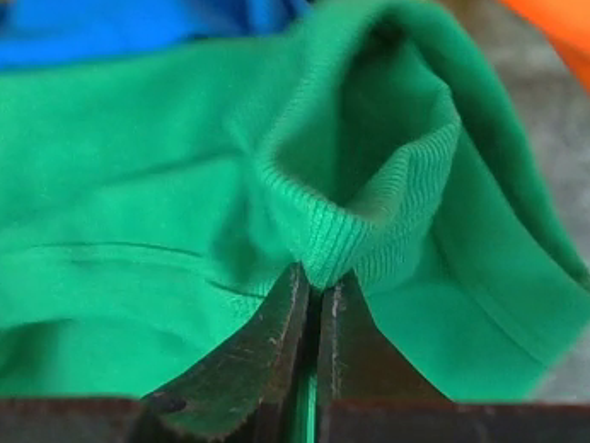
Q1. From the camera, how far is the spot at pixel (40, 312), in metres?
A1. 0.204 metres

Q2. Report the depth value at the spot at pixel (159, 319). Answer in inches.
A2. 7.5 inches

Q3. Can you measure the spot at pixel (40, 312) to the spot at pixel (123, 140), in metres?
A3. 0.056 metres

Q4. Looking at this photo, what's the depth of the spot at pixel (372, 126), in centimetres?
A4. 16.9 centimetres

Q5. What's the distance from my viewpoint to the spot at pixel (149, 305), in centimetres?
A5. 19.2 centimetres

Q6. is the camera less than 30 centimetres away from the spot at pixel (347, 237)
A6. yep

